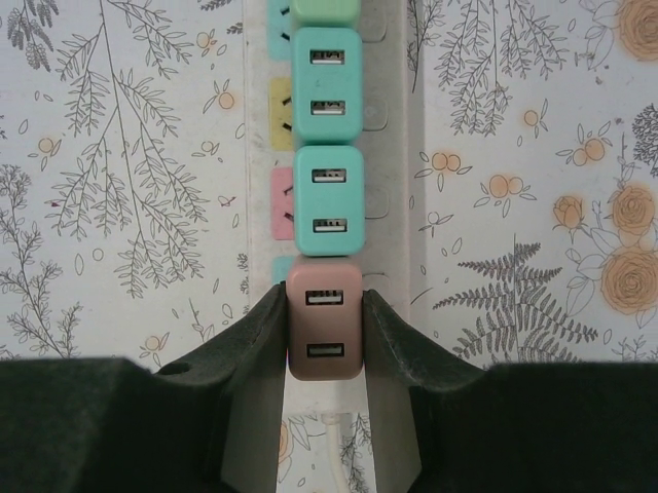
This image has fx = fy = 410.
Query: Depth reading at the teal plug at x=329, y=200? Give it in millimeters. Roughly is fine. Say it as you would aloud.
Result: One hundred forty-six millimetres.
Query: What's the distance from my viewpoint to the brown-pink plug at x=325, y=329? Give it in millimeters. Roughly is fine. Say it as you would aloud.
Result: One hundred thirty-five millimetres.
Query: Estimate the camera's range to the spot at x=74, y=34. Give it in millimeters. Roughly is fine. Say it as you would aloud.
Result: Two hundred nine millimetres.
Query: What's the depth of the spot at x=145, y=141 in this frame? Give it in millimeters. Roughly is fine. Say it as you would aloud.
Result: Two hundred fourteen millimetres.
Query: I need to know: is the spot at x=73, y=111 over 140 millimetres from the camera? (Y/N)
Result: Y.
Query: Determine whether the spot at x=216, y=301 or the spot at x=369, y=74 is closer to the camera.
Result: The spot at x=369, y=74.
